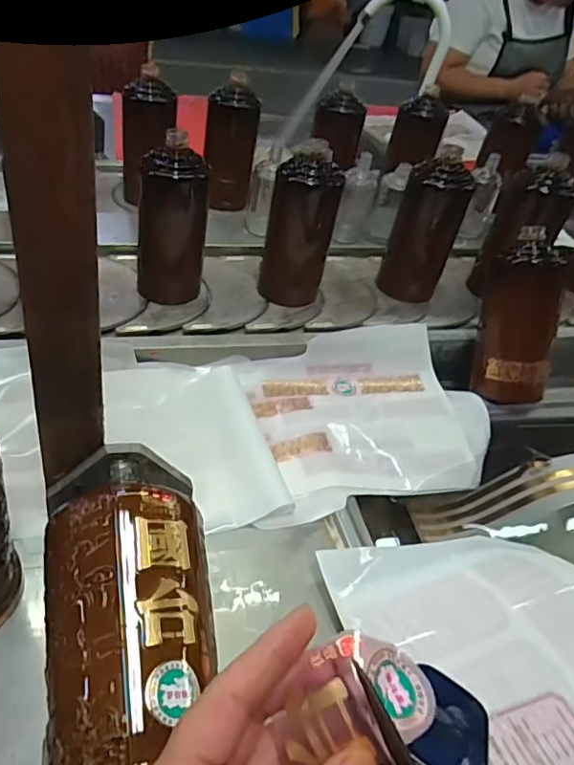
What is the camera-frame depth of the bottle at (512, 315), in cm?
63.1
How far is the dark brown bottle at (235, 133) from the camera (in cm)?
85.8
